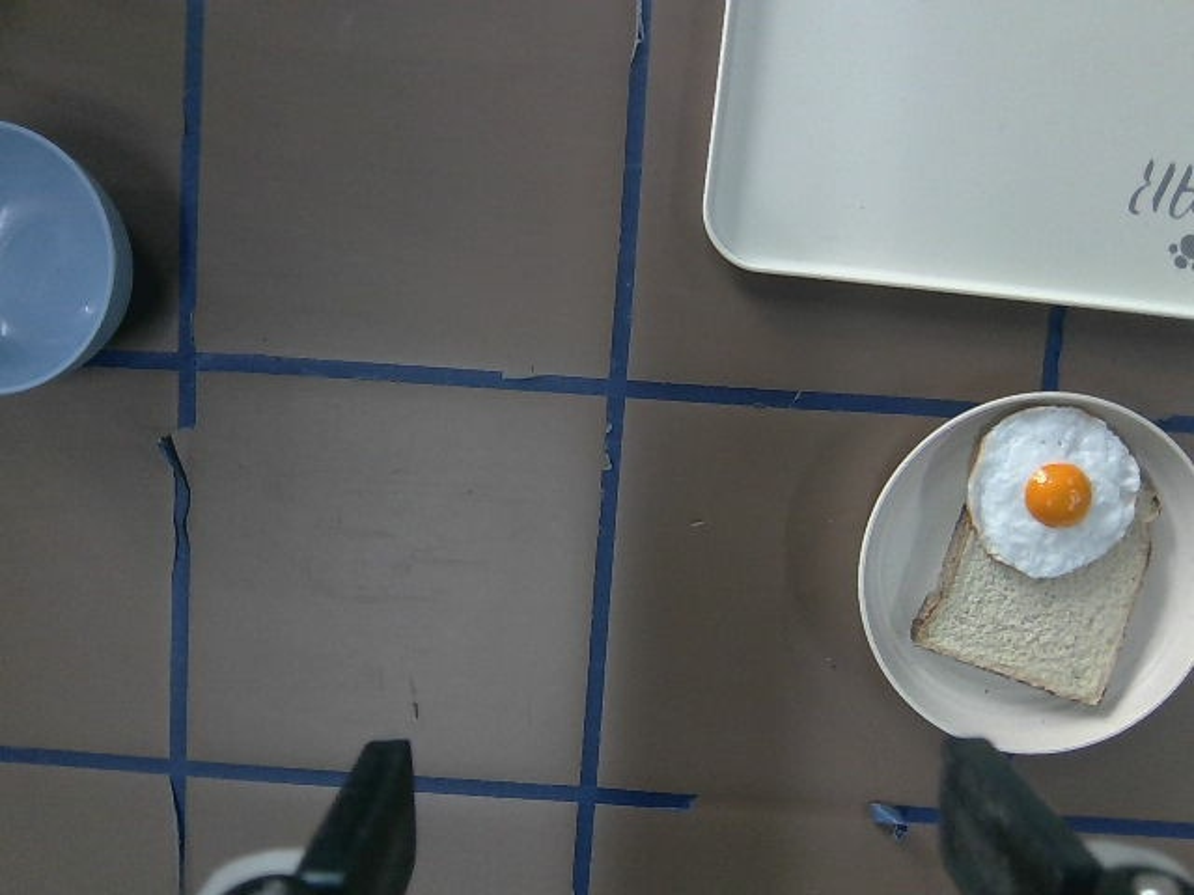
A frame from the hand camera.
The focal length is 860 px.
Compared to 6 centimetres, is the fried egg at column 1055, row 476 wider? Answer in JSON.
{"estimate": true}
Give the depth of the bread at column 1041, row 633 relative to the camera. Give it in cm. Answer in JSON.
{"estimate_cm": 47.2}
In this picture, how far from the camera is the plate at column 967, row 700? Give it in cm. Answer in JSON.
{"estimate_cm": 48.5}
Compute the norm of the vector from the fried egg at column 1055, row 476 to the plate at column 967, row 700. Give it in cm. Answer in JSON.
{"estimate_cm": 13.5}
